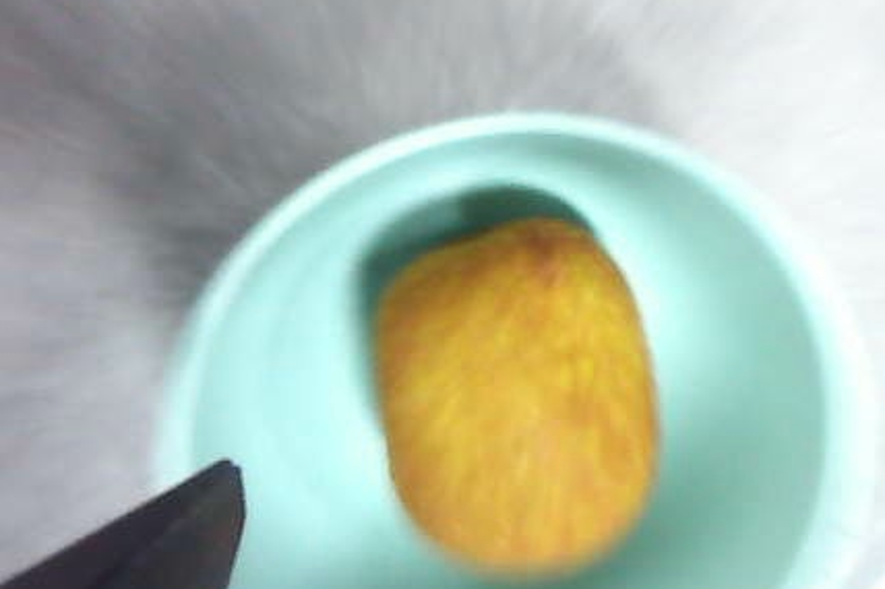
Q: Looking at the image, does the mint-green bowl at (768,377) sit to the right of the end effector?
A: Yes.
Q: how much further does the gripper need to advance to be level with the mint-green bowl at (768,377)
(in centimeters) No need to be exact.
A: Looks like 6 cm.
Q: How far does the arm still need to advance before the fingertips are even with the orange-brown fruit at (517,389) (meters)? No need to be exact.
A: Around 0.04 m to go.
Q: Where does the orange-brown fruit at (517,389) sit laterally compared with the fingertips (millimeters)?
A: I'd say 11 mm left.
